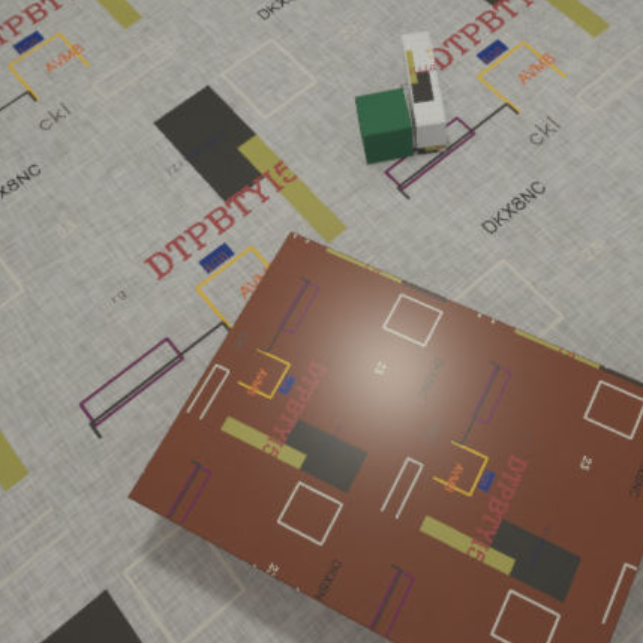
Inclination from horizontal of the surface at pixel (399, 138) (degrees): 90
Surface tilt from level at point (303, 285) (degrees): 0
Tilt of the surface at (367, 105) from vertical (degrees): 90
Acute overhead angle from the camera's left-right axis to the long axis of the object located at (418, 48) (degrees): 85
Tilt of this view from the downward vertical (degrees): 24
